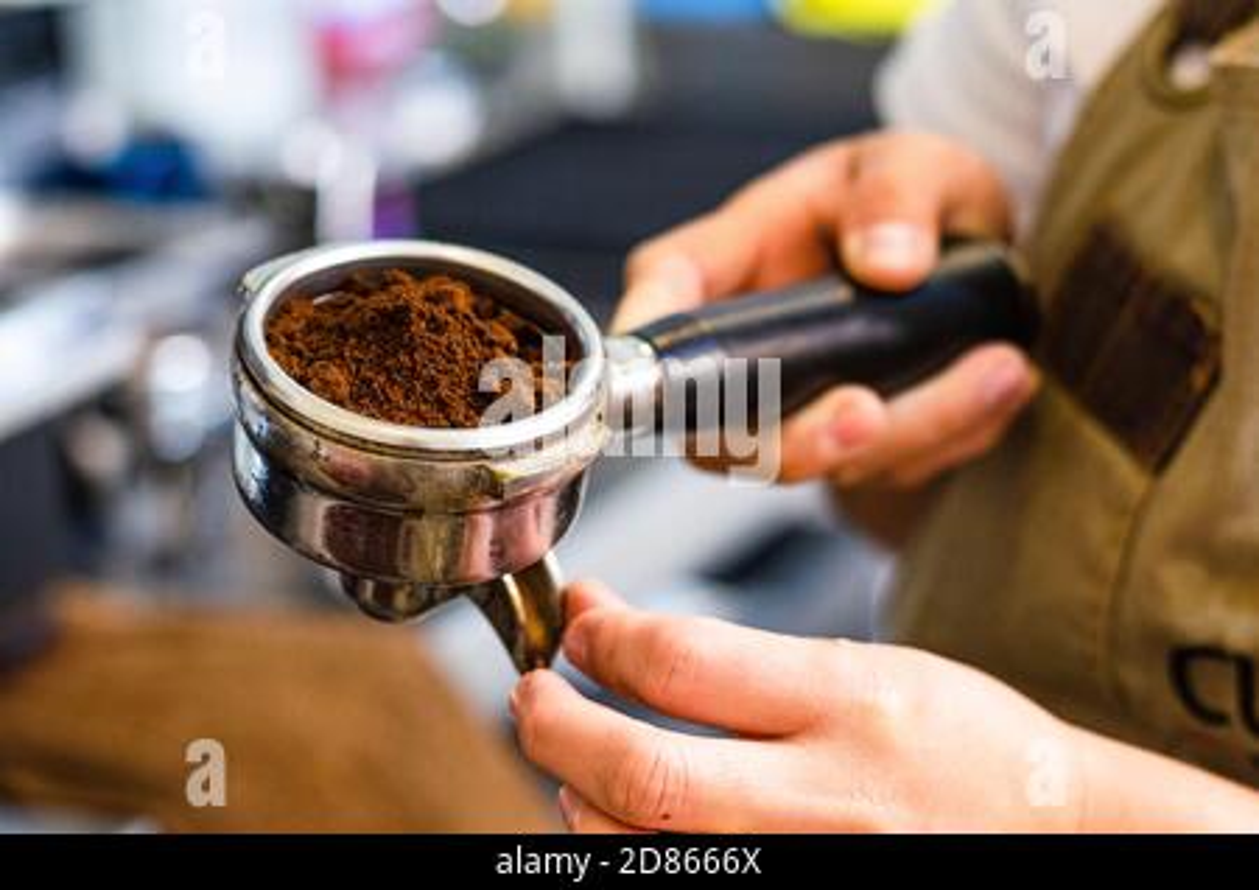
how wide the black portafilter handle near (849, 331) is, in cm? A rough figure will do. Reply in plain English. From the image, the width of the black portafilter handle near (849, 331) is estimated at 3 centimetres.
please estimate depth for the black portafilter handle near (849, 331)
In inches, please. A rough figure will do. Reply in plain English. The distance from the camera to the black portafilter handle near (849, 331) is 25 inches.
